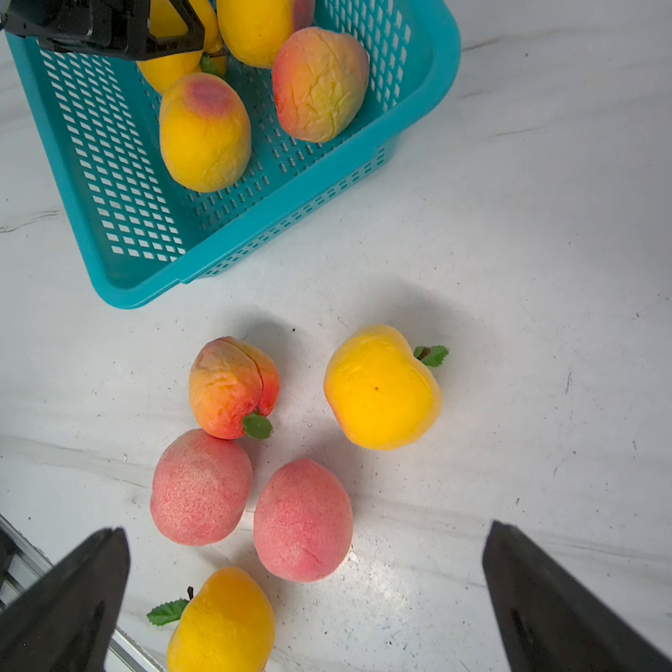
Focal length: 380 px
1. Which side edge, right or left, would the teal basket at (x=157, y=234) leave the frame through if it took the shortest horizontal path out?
left
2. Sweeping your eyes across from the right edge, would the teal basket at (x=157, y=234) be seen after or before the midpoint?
after
